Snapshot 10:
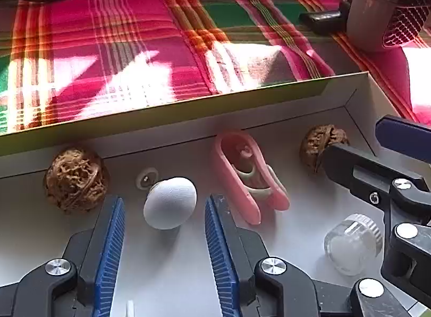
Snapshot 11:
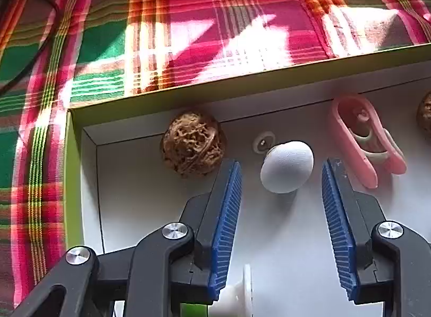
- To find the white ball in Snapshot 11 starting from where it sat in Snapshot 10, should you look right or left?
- Right
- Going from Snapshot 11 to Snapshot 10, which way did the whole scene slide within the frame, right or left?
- Left
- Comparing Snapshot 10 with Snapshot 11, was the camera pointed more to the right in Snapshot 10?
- Yes
